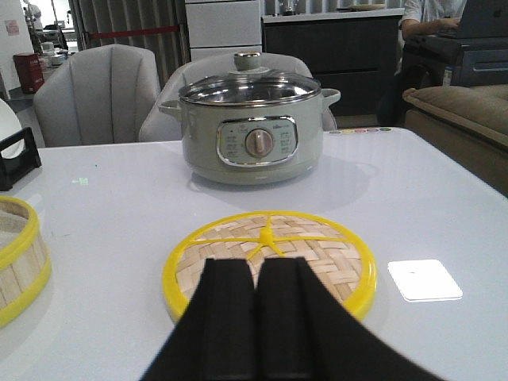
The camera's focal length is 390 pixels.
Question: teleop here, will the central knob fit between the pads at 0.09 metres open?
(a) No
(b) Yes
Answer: b

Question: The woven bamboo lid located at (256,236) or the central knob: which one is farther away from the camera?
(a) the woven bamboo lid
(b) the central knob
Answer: b

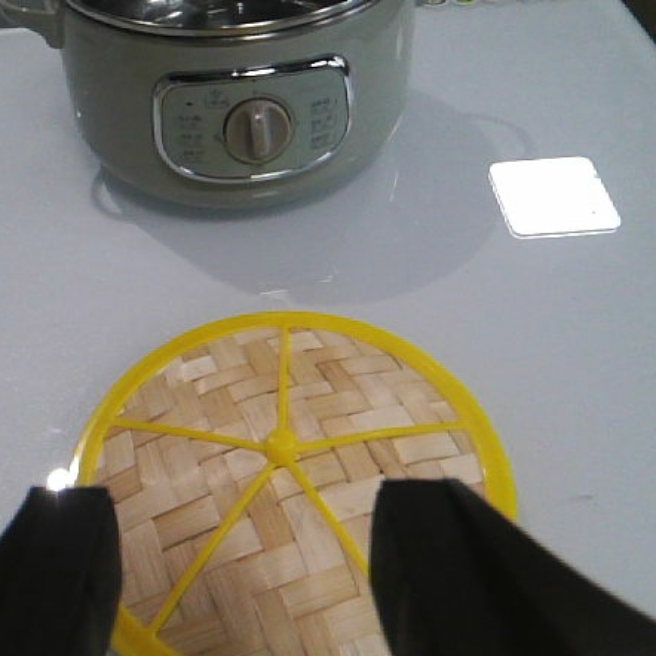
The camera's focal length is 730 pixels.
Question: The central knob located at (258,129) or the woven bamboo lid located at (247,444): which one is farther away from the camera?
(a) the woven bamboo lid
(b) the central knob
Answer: b

